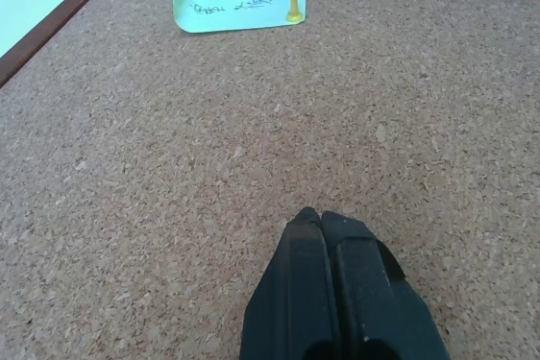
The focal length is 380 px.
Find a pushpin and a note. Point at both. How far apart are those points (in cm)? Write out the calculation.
Pushpin: pixel (295, 16), depth ≈ 18.2 cm
Note: pixel (255, 7), depth ≈ 19.5 cm
Offset across the image ≈ 2.4 cm
Depth offset = 19.5 - 18.2 = 1.3 cm
Straight-line distance = √(offset across the image² + depth offset²) = √(2.4² + 1.3²) = 2.7 cm
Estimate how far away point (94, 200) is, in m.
0.128
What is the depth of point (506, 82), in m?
0.132
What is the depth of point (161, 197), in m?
0.124
